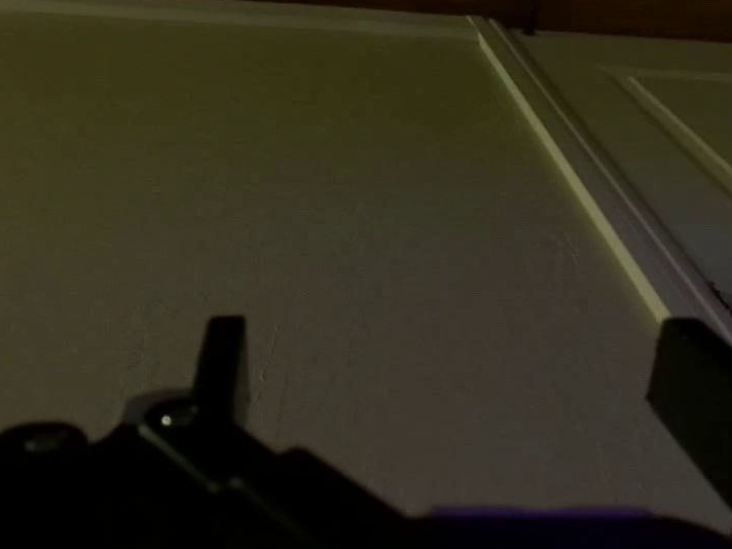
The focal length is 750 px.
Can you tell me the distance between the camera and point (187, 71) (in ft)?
3.603

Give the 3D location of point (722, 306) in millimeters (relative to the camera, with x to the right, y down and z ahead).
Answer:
(311, 29, 687)

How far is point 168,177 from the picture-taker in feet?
2.616

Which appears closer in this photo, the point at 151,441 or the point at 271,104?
the point at 151,441

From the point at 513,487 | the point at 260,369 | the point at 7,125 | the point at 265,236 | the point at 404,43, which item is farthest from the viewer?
the point at 404,43

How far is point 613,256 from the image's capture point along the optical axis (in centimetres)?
74.6

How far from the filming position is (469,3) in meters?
1.453

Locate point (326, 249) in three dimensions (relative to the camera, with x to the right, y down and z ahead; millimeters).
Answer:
(-38, -23, 702)

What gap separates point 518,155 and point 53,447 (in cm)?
88.4

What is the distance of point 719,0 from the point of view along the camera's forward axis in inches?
58.06

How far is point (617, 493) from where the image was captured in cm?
48.6

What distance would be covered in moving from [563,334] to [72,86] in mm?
735

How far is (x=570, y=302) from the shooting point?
0.670 m

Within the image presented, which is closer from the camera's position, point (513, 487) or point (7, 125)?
point (513, 487)

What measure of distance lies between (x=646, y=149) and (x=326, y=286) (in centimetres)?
55.9

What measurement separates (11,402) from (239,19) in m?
1.010

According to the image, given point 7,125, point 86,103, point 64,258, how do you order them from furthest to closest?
point 86,103, point 7,125, point 64,258

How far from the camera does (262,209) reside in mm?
756

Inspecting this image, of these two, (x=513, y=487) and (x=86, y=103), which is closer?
(x=513, y=487)

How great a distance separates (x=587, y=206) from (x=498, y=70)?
0.463m

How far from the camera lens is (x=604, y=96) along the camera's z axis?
1.174 m

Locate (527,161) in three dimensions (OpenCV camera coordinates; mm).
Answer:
(194, -136, 929)

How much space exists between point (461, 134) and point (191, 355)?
0.552 metres
